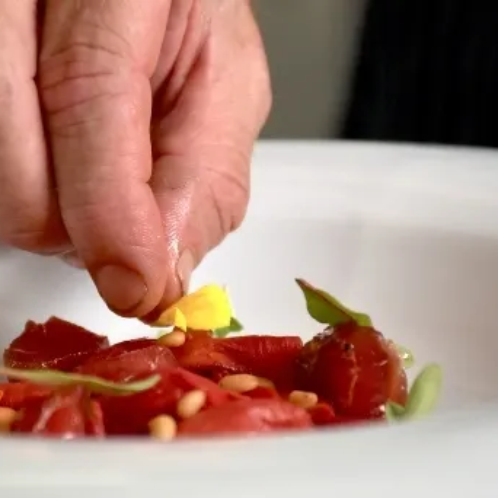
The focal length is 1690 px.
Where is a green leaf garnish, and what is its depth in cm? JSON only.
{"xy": [70, 379], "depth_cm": 32.2}
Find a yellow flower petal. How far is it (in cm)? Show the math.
Position in the image: (200, 310)
Endpoints: (155, 323), (229, 303)
Span in pixels = √((229 - 155)² + (323 - 303)²) = 77 px
Real span ≈ 1.7 cm
Depth = focal length × real span / span in pixels = 1690 × 1.7 / 77 = 37.3 cm
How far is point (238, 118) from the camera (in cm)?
39.7
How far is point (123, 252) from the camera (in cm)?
34.1
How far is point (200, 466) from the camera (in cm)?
24.7
